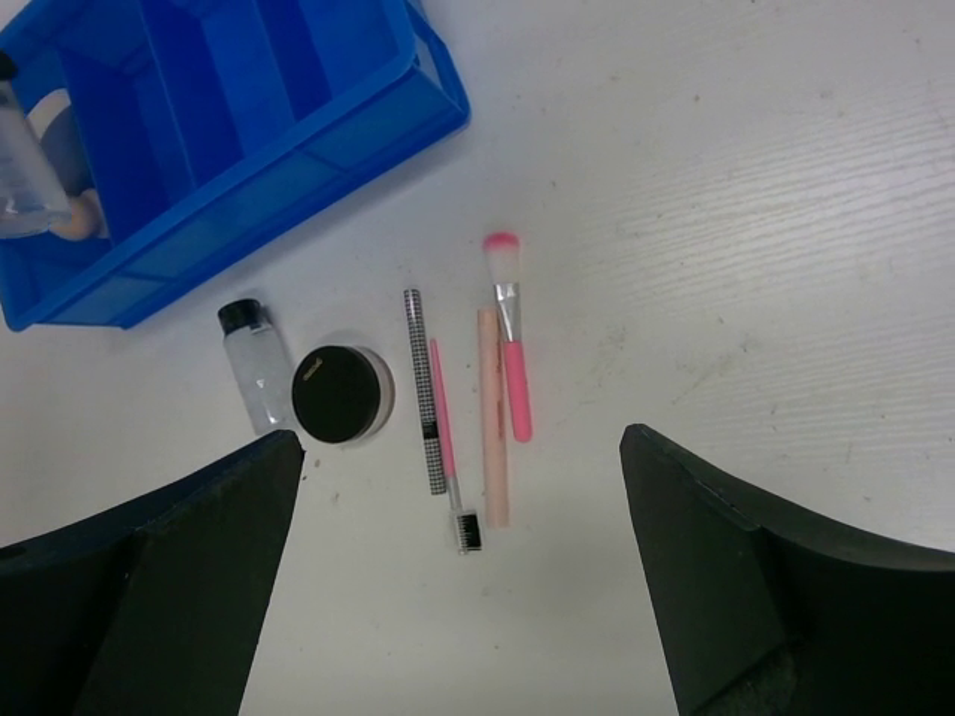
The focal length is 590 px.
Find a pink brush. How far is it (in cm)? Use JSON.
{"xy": [502, 246], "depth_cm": 35.1}
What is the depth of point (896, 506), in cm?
28.0
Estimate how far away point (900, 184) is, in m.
0.279
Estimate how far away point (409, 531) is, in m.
0.379
